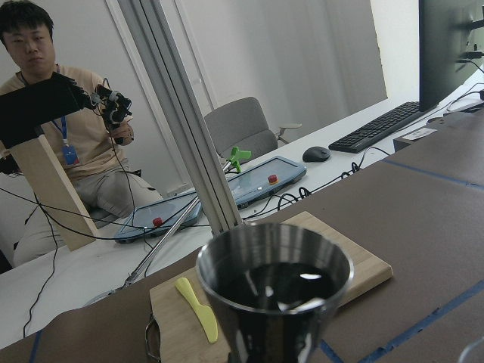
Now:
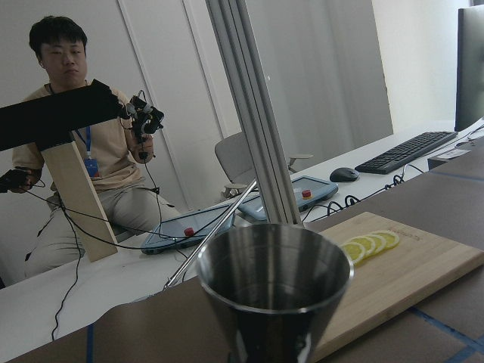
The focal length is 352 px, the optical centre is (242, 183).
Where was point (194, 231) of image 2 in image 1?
[163, 221]
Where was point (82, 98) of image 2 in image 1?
[41, 93]
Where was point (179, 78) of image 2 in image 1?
hidden
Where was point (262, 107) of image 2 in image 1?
[190, 115]
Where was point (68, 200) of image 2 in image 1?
[42, 196]
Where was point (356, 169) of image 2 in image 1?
[330, 147]
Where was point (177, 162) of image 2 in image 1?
[168, 137]
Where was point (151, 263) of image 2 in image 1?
[123, 253]
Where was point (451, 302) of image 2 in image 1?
[347, 322]
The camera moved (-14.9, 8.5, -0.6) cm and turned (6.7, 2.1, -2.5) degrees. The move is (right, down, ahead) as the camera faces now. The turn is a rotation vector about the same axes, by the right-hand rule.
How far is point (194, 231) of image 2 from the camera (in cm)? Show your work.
Match in image 1: (163, 221)
Lens distortion: small
With the camera's turn undone = (163, 221) rotated by (-6.7, -2.1, 2.5) degrees = (145, 260)
Disparity in x = 145 - 194 = -49 px
Pixels from centre = 145 - 242 = -97 px
Depth = (focal length * move right - pixels from centre * move ahead) / disparity = (352 * (-14.9) - (-97) * (-0.6)) / (-49) = (-5244.8 - 58.2) / (-49) = -5303 / (-49) = 108.2 cm
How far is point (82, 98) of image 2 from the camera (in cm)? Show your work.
Match in image 1: (41, 93)
Lens distortion: small
With the camera's turn undone = (41, 93) rotated by (-6.7, -2.1, 2.5) degrees = (32, 125)
Disparity in x = 32 - 82 = -50 px
Pixels from centre = 32 - 242 = -210 px
Depth = (focal length * move right - pixels from centre * move ahead) / disparity = (352 * (-14.9) - (-210) * (-0.6)) / (-50) = (-5244.8 - 126) / (-50) = -5370.8 / (-50) = 107.4 cm
